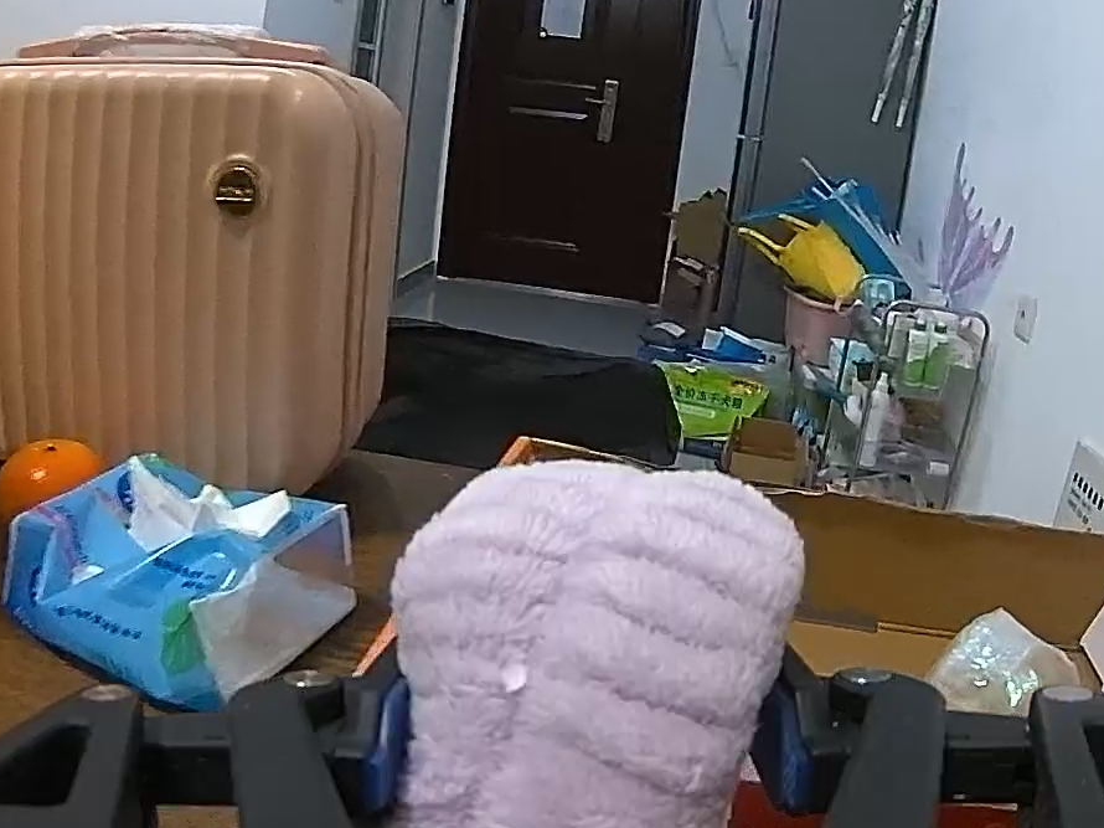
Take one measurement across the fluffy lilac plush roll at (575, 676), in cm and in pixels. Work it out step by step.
Physical span ≈ 4.7 cm
Edges: (403, 674), (773, 680)
Apparent span = sqrt((773 - 403)^2 + (680 - 674)^2) = 370 px
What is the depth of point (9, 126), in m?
0.41
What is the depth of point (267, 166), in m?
0.41
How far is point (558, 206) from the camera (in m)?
4.74
